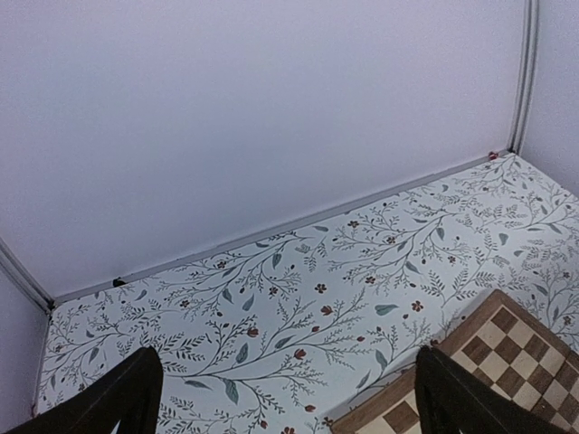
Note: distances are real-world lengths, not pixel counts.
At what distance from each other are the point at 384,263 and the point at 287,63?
33.4cm

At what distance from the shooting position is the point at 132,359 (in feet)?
0.27

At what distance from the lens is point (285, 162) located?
508 millimetres

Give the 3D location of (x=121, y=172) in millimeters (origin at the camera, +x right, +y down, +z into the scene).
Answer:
(-255, -62, 427)

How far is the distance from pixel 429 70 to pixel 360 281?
1.303 feet

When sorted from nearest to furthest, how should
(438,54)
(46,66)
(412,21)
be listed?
(46,66), (412,21), (438,54)

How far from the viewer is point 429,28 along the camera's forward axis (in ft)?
1.43

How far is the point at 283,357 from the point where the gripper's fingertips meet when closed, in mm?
302

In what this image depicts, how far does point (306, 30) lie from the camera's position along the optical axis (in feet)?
1.29

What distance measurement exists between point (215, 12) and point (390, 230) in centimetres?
43.4

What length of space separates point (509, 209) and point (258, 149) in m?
0.48

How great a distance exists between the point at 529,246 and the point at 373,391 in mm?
365

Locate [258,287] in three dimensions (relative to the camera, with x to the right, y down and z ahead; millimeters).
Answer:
(-44, 114, 463)

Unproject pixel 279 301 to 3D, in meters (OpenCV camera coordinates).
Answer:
(-0.012, 0.129, 0.436)

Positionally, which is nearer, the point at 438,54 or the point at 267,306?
the point at 267,306

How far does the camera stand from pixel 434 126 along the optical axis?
1.841 ft

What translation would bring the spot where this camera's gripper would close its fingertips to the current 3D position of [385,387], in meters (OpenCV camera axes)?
(0.108, 0.140, 0.197)

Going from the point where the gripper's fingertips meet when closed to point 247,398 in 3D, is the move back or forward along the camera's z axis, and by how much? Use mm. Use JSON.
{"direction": "forward", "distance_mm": 233}

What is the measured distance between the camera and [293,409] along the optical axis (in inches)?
12.20

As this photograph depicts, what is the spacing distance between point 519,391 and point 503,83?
640 millimetres

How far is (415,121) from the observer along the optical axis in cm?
54.2

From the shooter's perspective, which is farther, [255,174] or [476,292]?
[255,174]

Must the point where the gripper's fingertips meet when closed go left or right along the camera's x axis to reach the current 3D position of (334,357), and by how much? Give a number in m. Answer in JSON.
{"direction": "right", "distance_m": 0.059}

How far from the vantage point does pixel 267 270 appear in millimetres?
486

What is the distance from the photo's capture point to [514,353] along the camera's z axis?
0.901ft

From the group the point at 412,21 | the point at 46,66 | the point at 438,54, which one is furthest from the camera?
the point at 438,54
